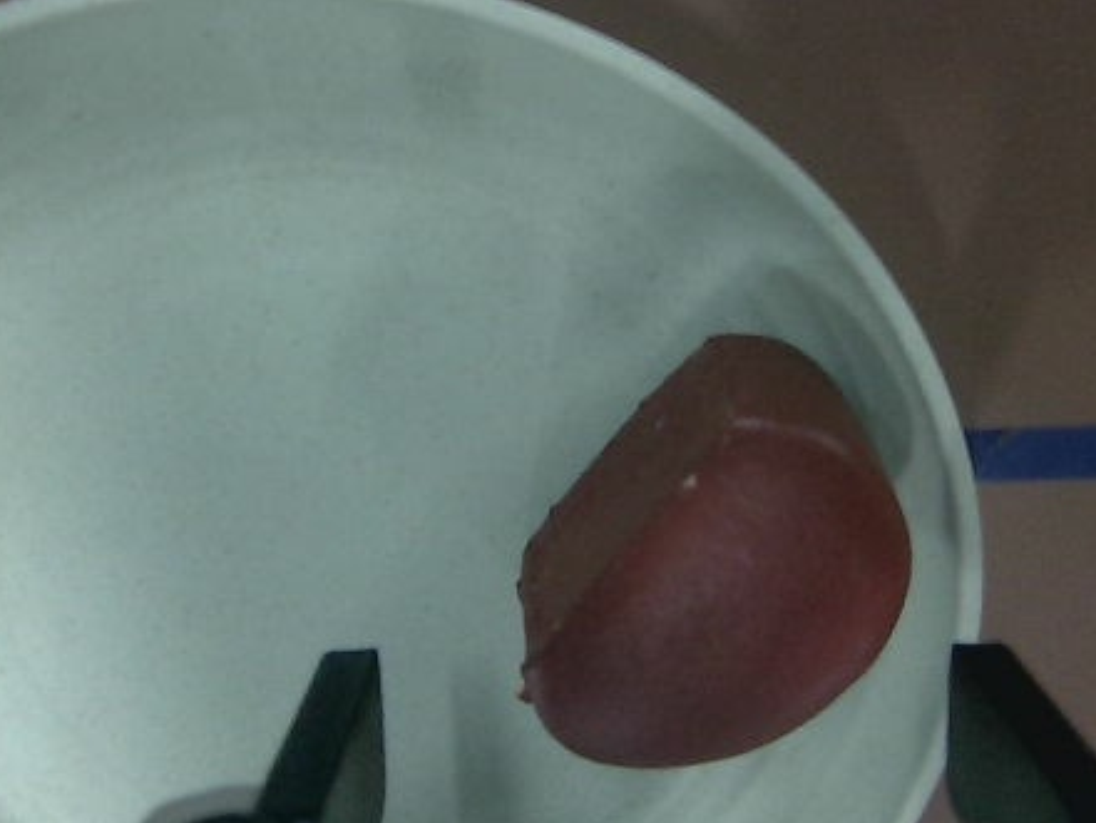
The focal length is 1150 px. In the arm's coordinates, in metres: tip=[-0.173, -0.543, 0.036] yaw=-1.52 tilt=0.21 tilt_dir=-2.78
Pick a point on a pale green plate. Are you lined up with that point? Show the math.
Pale green plate: pixel (219, 299)
Going straight down, the gripper lands at: (659, 692)
Offset right in the picture ~ -0.063 m
Offset up in the picture ~ 0.048 m
Picture right, in the arm's axes = (cos(yaw), sin(yaw)) = (cos(-1.52), sin(-1.52)) = (0.051, -0.999)
Picture up, in the arm's axes = (-sin(yaw), cos(yaw)) = (0.999, 0.051)
Move = offset right * picture right + offset up * picture up = -0.063 * (0.051, -0.999) + 0.048 * (0.999, 0.051) = (0.045, 0.065) m
Goal = tip + move = (-0.173, -0.543) + (0.045, 0.065) = (-0.128, -0.478) m
Distance to move = sqrt(0.045**2 + 0.065**2) = 0.079 m
Lined up (within 0.02 m)? 0.079 >= 0.02, so no
